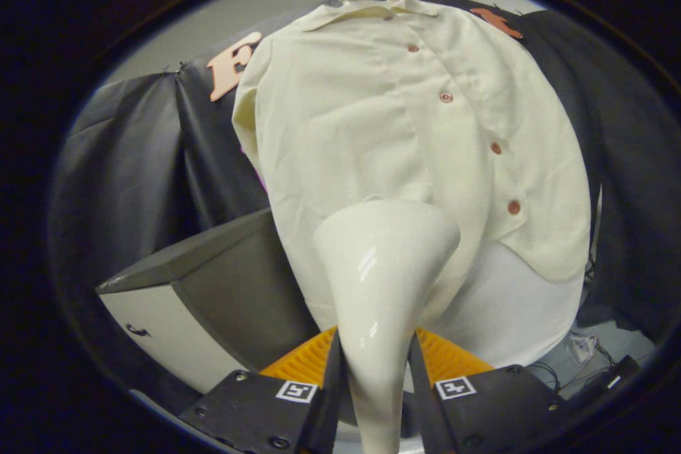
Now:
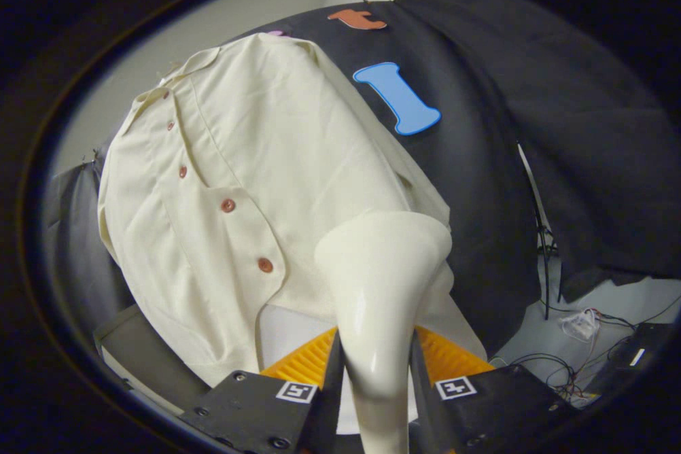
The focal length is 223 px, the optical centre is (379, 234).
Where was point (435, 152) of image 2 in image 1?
hidden
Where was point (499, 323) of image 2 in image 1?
hidden
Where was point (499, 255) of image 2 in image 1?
hidden
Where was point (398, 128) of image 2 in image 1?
hidden
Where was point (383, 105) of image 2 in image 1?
hidden
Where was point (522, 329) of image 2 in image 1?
hidden
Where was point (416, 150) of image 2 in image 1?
hidden
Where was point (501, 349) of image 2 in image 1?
hidden
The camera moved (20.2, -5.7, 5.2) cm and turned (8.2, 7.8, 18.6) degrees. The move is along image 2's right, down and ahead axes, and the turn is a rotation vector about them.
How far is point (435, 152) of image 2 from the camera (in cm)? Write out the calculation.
Match in image 1: hidden, so can't triangulate
Depth by eye ≈ 55.1 cm
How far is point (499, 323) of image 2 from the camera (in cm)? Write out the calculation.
Match in image 1: hidden, so can't triangulate
Depth by eye ≈ 79.8 cm
